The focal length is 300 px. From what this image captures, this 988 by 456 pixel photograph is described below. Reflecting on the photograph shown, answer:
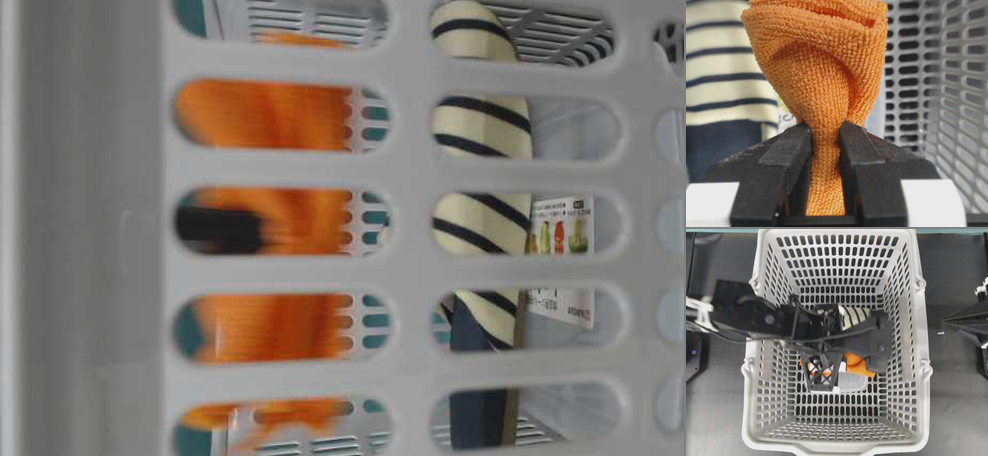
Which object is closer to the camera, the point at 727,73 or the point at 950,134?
the point at 727,73

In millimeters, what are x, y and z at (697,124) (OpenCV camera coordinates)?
(-114, 11, 254)

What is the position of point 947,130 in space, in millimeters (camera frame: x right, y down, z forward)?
(131, 21, 339)

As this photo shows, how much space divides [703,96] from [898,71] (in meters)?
0.212

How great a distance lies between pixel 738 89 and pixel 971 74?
208 mm

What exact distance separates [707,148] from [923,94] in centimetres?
24.1

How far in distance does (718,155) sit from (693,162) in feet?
0.076

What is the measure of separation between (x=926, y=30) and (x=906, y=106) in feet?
0.299

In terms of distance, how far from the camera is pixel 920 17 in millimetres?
326

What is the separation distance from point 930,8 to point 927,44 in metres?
0.039

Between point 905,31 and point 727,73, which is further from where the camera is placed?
point 905,31

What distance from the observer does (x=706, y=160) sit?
0.267 meters

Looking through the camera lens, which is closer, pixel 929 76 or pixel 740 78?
pixel 740 78

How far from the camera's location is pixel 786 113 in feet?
0.940

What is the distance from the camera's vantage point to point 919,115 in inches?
14.48

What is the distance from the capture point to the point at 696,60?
0.766 feet

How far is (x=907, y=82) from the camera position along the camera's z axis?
13.94 inches

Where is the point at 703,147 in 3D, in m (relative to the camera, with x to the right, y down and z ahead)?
(-0.113, 0.032, 0.263)

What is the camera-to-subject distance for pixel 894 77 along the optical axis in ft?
1.131

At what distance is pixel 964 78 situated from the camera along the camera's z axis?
292mm

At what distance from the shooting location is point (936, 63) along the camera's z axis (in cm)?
33.1
